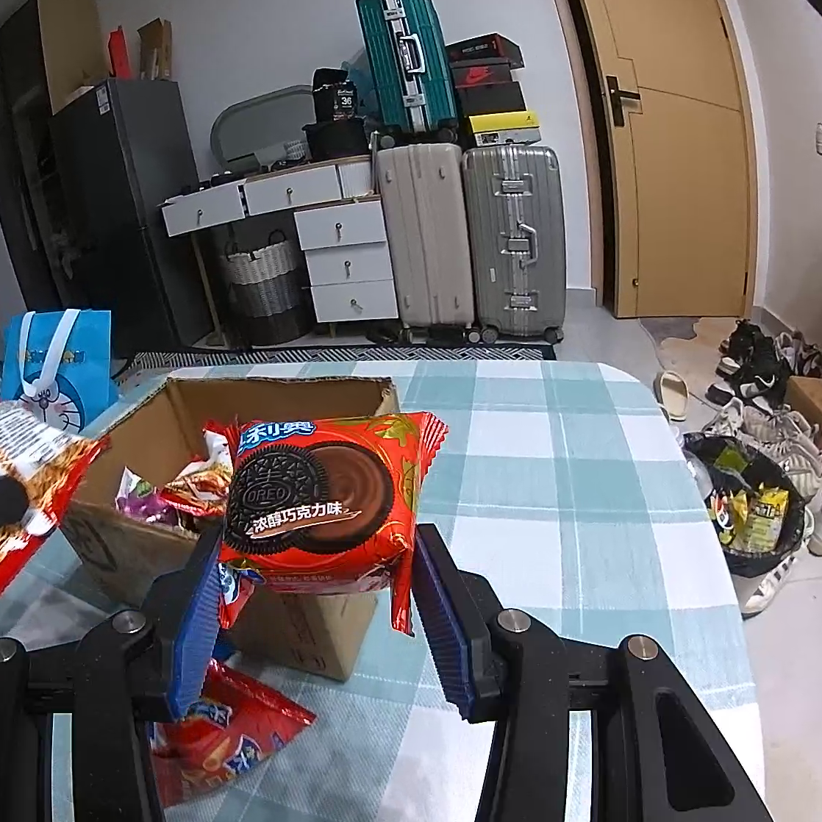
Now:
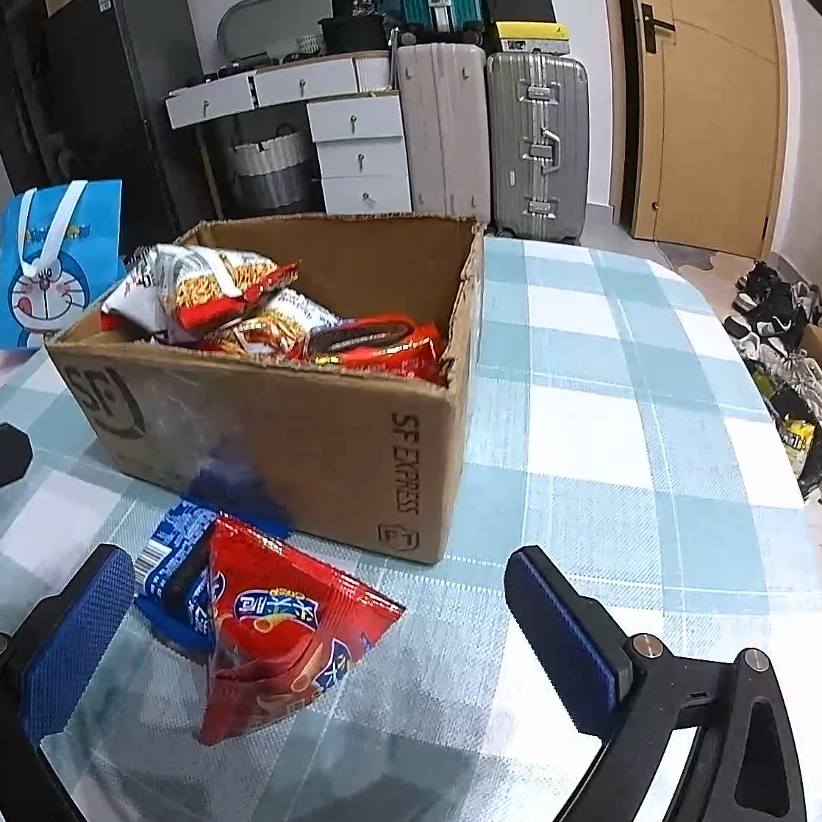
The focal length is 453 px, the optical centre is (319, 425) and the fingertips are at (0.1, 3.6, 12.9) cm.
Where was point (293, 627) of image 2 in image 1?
[205, 725]
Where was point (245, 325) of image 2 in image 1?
[196, 477]
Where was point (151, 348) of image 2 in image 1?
[114, 513]
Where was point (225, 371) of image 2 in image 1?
[166, 537]
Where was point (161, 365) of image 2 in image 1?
[121, 527]
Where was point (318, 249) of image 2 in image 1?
[261, 407]
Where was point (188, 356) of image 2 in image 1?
[142, 523]
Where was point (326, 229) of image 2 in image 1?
[267, 390]
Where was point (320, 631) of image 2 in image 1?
[229, 729]
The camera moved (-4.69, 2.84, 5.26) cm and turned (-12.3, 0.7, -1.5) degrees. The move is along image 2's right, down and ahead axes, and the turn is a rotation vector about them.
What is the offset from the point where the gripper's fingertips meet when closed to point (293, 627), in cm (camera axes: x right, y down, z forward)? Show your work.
Same point in image 1: (205, 725)
Lens distortion: too large to triangulate
Estimated depth ≈ 13.5 cm
Right of the camera ≈ -0.8 cm
Down from the camera ≈ 6.5 cm
From the fingertips = (right, down, depth) - fingertips = (-0.8, 6.5, 13.5) - (0.1, 3.6, 12.9) = (-0.9, 2.9, 0.6) cm
Between the fingers? no
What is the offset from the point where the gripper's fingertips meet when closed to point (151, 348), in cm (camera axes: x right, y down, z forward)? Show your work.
Same point in image 1: (114, 513)
Lens distortion: too large to triangulate
Estimated depth ≈ 18.3 cm
Right of the camera ≈ -7.3 cm
Down from the camera ≈ -3.3 cm
From the fingertips = (right, down, depth) - fingertips = (-7.3, -3.3, 18.3) - (0.1, 3.6, 12.9) = (-7.4, -6.9, 5.4) cm
Between the fingers? no
